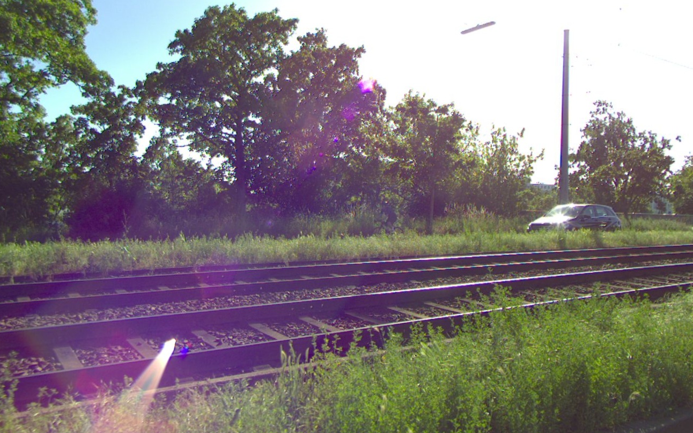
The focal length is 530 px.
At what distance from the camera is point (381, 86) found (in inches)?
1083

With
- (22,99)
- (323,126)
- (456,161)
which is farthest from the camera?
(323,126)

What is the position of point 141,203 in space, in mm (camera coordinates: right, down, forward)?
(-6544, -381, 16279)

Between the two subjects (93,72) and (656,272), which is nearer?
(656,272)

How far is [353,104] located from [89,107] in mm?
12826

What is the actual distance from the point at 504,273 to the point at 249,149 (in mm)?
20054

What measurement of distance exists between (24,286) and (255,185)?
19218 millimetres

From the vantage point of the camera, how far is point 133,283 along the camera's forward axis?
27.1 feet

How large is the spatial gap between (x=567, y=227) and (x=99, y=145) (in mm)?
20137

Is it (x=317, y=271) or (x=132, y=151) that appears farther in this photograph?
(x=132, y=151)

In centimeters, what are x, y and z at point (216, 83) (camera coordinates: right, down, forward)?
(-591, -576, 2322)

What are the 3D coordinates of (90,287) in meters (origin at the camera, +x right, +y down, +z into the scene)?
(-3.94, 1.06, 7.82)

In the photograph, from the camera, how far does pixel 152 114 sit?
26905 mm

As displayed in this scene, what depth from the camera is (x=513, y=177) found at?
3999 centimetres

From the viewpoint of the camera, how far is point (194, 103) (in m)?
29.6

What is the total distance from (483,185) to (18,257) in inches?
1265

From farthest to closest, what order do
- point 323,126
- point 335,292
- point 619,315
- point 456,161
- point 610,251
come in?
point 323,126, point 456,161, point 610,251, point 335,292, point 619,315

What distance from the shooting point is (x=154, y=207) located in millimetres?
23035

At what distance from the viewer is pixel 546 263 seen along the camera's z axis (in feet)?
39.9

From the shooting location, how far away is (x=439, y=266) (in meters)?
10.1

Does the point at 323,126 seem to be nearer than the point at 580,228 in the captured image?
No

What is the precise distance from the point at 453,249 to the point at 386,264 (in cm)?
309

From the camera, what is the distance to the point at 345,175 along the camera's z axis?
29.8m
